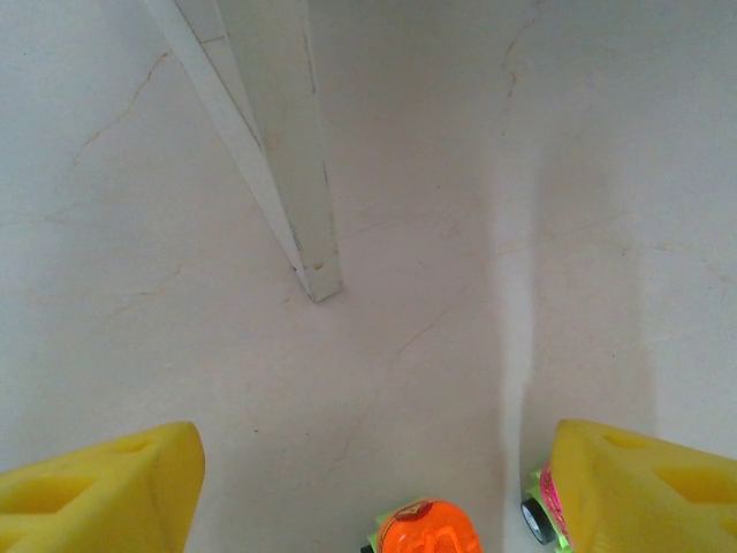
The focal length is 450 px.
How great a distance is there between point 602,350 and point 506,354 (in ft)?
0.120

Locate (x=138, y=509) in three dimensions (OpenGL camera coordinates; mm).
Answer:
(-36, -37, -71)

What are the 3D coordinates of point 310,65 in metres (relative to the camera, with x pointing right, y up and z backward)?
(-0.009, 0.032, -0.068)

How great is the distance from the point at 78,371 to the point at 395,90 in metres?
0.167

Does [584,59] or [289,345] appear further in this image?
[584,59]

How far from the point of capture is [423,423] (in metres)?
0.154

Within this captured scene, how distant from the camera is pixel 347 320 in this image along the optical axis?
0.165 meters

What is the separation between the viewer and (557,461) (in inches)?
3.64

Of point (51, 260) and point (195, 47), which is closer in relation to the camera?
point (51, 260)

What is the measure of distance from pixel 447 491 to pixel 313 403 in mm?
52

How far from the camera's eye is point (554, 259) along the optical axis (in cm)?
17.7

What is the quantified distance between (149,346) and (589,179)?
185 millimetres

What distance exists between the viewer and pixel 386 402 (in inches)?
6.13

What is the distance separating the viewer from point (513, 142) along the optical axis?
0.638 ft

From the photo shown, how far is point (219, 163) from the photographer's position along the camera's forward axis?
184mm

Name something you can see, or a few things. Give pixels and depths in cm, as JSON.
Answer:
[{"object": "white shelf leg", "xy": [305, 219], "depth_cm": 10.7}, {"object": "magenta-sided car", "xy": [537, 516], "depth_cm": 13.5}, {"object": "loose orange-roofed car", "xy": [423, 530], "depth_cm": 11.2}]

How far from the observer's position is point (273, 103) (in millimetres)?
71

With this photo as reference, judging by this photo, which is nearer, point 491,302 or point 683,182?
point 491,302
